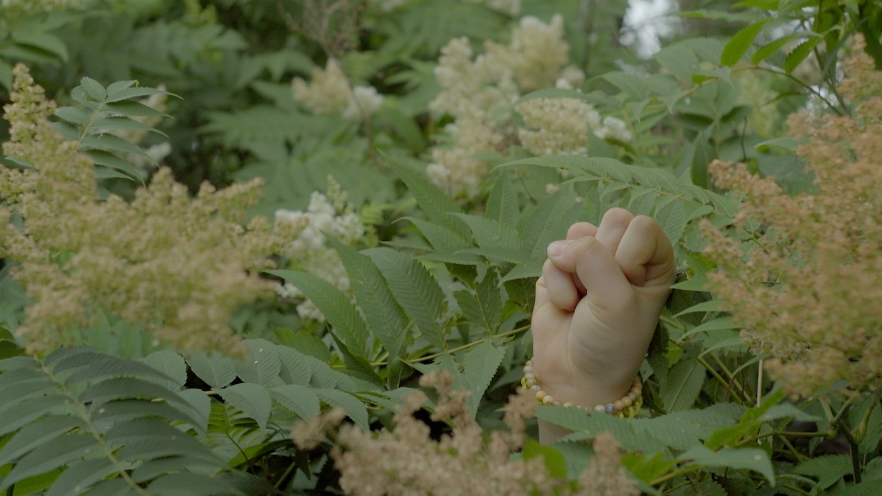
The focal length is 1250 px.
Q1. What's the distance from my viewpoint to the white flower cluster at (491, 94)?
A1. 1.01 meters

